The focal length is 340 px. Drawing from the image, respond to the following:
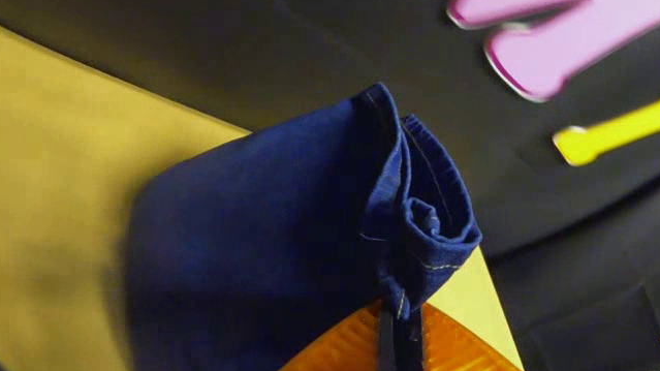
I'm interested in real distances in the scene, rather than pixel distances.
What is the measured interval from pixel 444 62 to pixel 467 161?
25.2 centimetres

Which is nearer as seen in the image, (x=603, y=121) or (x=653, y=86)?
(x=653, y=86)

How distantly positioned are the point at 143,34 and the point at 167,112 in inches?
5.29

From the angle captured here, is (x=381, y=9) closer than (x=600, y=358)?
Yes

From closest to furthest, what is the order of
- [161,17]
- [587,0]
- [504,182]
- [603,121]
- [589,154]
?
1. [587,0]
2. [161,17]
3. [603,121]
4. [589,154]
5. [504,182]

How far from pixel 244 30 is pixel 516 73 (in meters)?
0.274

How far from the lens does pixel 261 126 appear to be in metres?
0.439

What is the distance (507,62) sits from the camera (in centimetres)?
27.1

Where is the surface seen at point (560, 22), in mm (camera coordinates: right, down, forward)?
(193, -163, 207)

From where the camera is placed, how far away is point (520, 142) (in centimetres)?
41.9

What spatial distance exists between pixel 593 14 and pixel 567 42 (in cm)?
4.5

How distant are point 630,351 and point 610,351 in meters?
0.053

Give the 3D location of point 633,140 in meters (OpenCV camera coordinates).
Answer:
(0.479, -0.074, 0.366)

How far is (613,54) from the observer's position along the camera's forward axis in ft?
0.738

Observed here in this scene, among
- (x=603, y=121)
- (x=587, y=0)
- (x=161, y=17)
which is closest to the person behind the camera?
(x=587, y=0)

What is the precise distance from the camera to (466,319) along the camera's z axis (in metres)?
0.487

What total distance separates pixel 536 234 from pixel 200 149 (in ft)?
2.617

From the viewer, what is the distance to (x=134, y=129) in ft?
1.133

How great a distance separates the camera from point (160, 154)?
0.356 meters

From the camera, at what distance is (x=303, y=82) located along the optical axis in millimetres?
336

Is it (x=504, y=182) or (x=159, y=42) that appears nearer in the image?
(x=159, y=42)

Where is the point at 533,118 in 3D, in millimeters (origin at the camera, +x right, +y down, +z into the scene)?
(254, -95, 359)

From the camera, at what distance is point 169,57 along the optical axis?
0.999 feet
